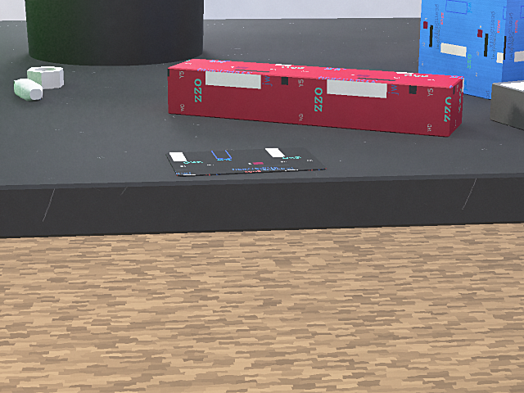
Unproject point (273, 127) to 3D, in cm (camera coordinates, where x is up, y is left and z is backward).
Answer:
(4.6, -0.7, -73.6)

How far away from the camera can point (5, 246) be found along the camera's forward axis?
3327 millimetres

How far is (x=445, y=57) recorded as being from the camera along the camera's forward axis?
0.865m

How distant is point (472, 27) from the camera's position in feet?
2.745

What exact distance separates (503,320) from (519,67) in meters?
2.041

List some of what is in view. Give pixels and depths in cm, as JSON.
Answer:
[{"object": "card", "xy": [243, 161], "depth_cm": 64.1}, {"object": "nut", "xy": [47, 76], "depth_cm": 86.3}]

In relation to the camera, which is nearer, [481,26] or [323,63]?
[481,26]

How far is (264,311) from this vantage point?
9.292ft

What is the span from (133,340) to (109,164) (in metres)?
2.059

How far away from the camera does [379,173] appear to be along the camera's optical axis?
619 millimetres

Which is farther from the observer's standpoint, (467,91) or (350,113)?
(467,91)

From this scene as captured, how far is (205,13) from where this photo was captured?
13.840 feet

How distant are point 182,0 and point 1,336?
1.837 meters

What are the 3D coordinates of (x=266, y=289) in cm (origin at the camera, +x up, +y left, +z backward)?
(-25.2, -1.2, -298.6)

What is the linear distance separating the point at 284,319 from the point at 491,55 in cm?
200.2

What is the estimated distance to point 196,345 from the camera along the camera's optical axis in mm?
2624

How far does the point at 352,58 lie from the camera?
40.46 inches
